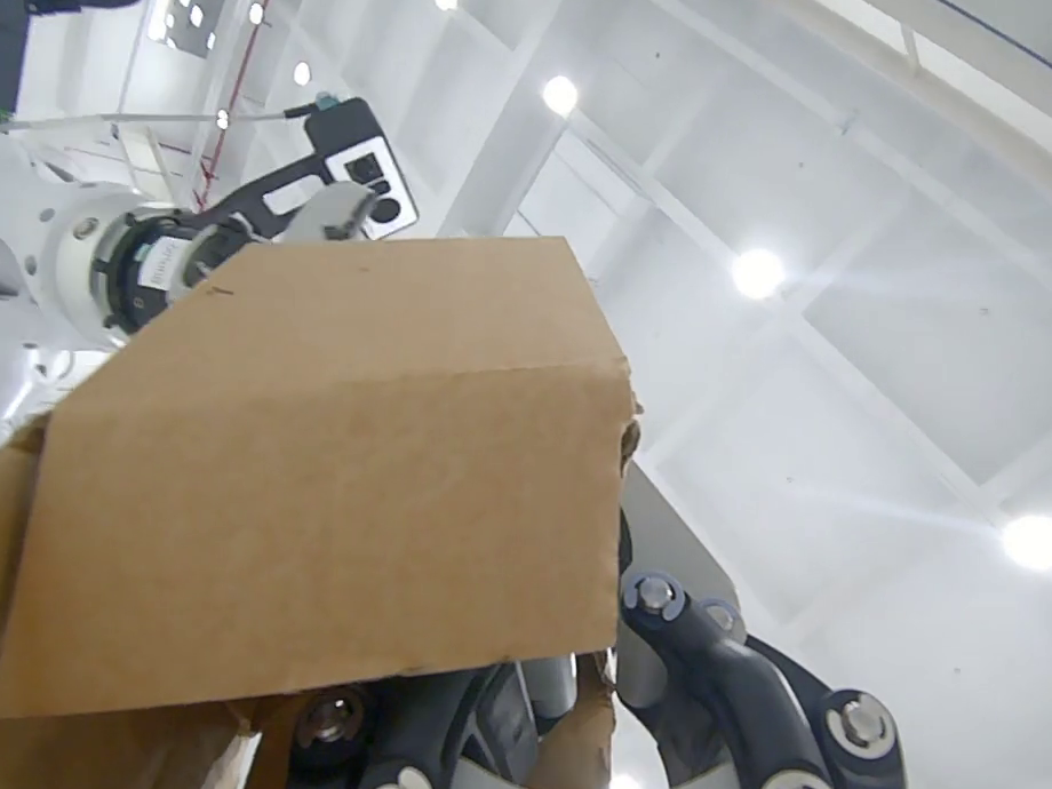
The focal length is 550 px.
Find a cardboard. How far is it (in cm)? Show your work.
Pixel: (331, 472)
Edge pixels: (37, 492), (622, 439)
Apparent span = √((622 - 37)² + (492 - 439)²) = 587 px
Real span ≈ 7.2 cm
Depth = focal length · real span / apparent span = 550 · 7.2 / 587 = 6.7 cm
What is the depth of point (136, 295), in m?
0.231
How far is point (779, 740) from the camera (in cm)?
7.0
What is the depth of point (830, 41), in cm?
433.4
